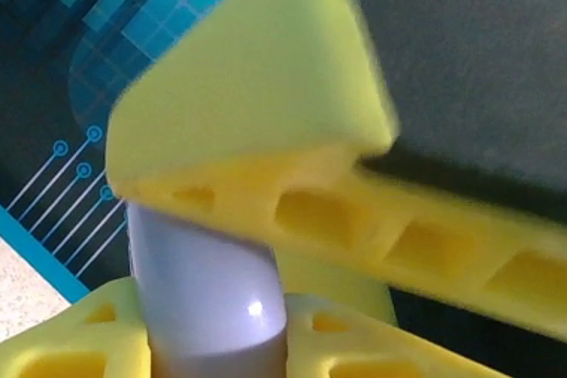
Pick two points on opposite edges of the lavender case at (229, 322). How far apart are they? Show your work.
Actual size ≈ 1.8 cm
Edges: (149, 337), (286, 312)
Size in pixels = sqrt((286 - 149)^2 + (337 - 312)^2) = 139 px
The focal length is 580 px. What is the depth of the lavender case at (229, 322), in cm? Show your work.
Distance from the camera = focal length * actual size / size in pixels = 580 * 1.8 / 139 = 7.5 cm
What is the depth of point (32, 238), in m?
0.66
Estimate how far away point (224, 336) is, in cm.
7.0
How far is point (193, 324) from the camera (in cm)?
7.0
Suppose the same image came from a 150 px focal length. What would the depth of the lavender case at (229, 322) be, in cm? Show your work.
Distance from the camera = focal length * actual size / size in pixels = 150 * 1.8 / 139 = 1.9 cm
